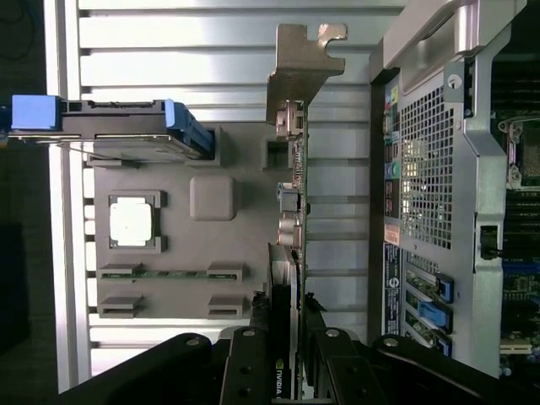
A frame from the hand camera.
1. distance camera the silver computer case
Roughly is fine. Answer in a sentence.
It's about 242 millimeters away.
